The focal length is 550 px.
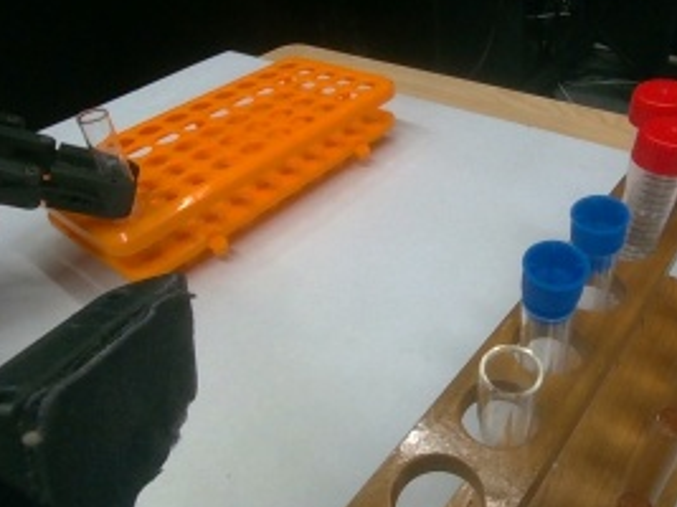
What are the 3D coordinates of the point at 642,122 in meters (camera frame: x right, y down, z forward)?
(0.106, -0.046, 0.181)

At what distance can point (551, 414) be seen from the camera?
0.144m

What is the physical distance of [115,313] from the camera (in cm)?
7.6

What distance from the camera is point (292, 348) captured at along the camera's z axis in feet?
0.963

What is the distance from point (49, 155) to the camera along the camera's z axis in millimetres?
314

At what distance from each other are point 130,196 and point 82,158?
0.031 metres

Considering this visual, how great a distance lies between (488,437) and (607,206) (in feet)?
0.241

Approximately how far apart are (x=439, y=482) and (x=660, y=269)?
121 mm

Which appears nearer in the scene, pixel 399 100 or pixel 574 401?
pixel 574 401

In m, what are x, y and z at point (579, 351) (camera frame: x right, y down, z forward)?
(0.074, 0.030, 0.161)

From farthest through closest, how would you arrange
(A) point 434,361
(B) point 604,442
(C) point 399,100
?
(C) point 399,100 > (A) point 434,361 > (B) point 604,442

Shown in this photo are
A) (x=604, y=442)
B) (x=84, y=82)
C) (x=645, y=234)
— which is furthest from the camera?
(x=84, y=82)

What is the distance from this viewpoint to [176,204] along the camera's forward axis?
1.090ft

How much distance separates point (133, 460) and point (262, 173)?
0.972 ft

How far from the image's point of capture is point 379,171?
16.46 inches

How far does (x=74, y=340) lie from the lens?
70 millimetres

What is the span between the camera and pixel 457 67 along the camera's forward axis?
5.192 feet

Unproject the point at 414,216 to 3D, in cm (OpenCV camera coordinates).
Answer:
(5.2, -2.5, 36.6)

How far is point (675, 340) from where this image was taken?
0.235 metres

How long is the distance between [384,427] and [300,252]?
142 mm

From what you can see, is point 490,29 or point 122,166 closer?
point 122,166

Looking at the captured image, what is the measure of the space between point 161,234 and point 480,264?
18.4 centimetres
